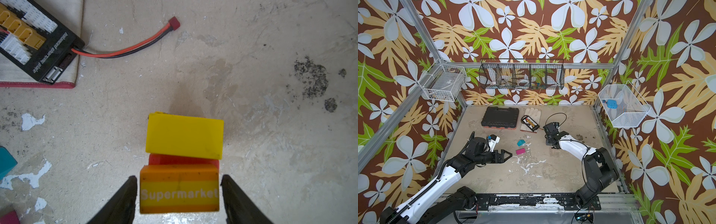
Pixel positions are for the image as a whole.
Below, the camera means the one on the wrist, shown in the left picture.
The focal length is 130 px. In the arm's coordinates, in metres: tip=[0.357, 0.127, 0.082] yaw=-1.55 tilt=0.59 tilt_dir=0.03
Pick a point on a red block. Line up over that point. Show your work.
Red block: pixel (183, 159)
Spot straight below the gripper: (177, 183)
Gap right in the picture: about 0.006 m
Gap up in the picture: about 0.016 m
Picture right, in the arm's axes = (cos(yaw), sin(yaw)) = (cos(-1.55), sin(-1.55)) = (0.021, -1.000)
Picture up, in the arm's axes = (-sin(yaw), cos(yaw)) = (1.000, 0.021)
Move = gap right * picture right + gap up * picture up = 0.006 * (0.021, -1.000) + 0.016 * (1.000, 0.021) = (0.016, -0.006) m
Goal = tip + move = (0.357, 0.127) + (0.016, -0.006) = (0.373, 0.121) m
Length of the move = sqrt(0.016^2 + (-0.006)^2) = 0.017 m
Lined up before the move (within 0.02 m)? 0.017 < 0.02, so yes
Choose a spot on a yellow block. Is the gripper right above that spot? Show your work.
Yellow block: pixel (183, 135)
Spot straight below the gripper: (177, 183)
Gap right in the picture: about 0.006 m
Gap up in the picture: about 0.033 m
Picture right, in the arm's axes = (cos(yaw), sin(yaw)) = (cos(-1.55), sin(-1.55)) = (0.021, -1.000)
Picture up, in the arm's axes = (-sin(yaw), cos(yaw)) = (1.000, 0.021)
Move = gap right * picture right + gap up * picture up = 0.006 * (0.021, -1.000) + 0.033 * (1.000, 0.021) = (0.033, -0.005) m
Goal = tip + move = (0.357, 0.127) + (0.033, -0.005) = (0.390, 0.122) m
Length of the move = sqrt(0.033^2 + (-0.005)^2) = 0.033 m
Lined up (within 0.02 m)? 0.033 >= 0.02, so no
